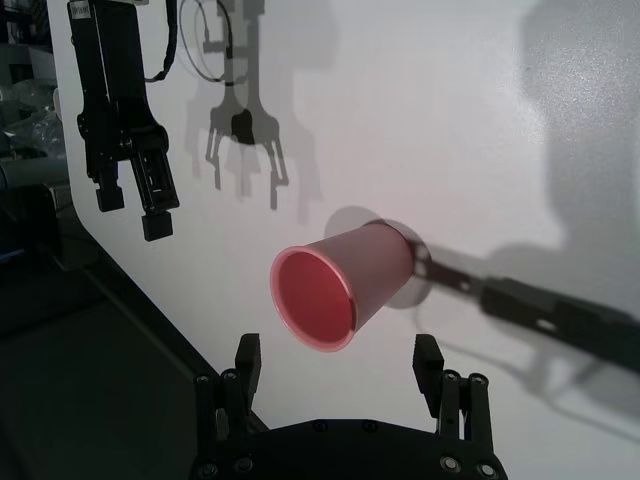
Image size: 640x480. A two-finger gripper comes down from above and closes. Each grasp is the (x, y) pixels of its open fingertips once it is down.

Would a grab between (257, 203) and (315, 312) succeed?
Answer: No

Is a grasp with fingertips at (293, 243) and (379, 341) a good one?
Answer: Yes

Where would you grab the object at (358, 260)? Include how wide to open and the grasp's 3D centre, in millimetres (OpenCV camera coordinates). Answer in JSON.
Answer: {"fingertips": [[303, 223], [374, 344]], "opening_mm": 90, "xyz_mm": [14, 28, 255]}

